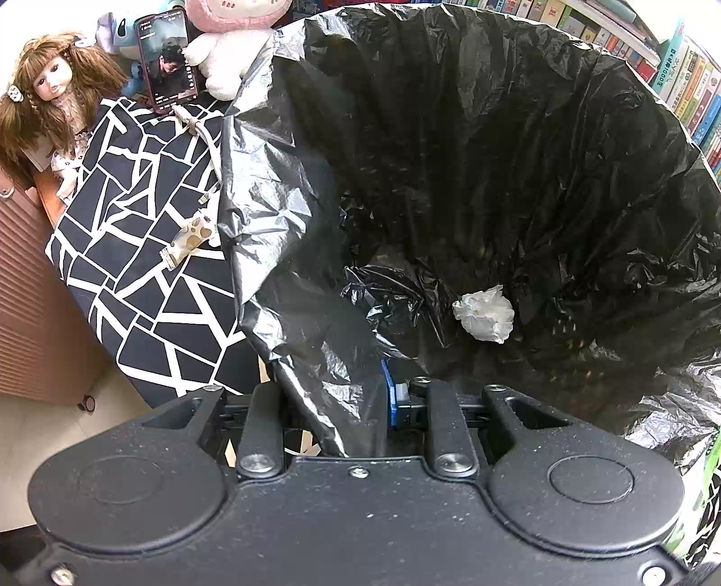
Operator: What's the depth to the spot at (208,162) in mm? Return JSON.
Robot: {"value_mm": 358}
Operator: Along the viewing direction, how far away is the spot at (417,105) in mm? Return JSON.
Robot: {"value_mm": 199}
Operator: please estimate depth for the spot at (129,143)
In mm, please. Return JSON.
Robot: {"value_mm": 354}
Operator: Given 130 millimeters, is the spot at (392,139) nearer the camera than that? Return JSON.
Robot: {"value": false}
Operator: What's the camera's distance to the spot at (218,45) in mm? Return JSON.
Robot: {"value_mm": 346}
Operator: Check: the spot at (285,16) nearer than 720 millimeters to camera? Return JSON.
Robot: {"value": true}
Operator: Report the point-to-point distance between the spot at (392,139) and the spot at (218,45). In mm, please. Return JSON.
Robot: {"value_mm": 340}
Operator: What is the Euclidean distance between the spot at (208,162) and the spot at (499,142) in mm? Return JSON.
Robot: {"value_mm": 319}
